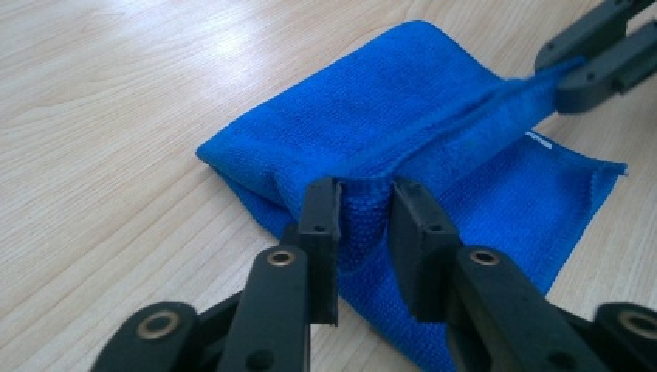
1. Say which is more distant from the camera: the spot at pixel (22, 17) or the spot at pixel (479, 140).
the spot at pixel (22, 17)
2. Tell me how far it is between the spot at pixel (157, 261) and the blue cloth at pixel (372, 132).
11.8 cm
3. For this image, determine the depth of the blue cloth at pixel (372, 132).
17.2 cm
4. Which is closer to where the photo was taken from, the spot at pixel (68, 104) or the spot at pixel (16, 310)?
the spot at pixel (16, 310)
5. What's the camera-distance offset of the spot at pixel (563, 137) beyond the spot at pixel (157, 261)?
5.2 cm
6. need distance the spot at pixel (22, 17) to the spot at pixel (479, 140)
31.6 cm
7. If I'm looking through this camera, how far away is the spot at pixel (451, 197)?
16.2 cm
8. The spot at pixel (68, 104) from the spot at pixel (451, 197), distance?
22.3 cm
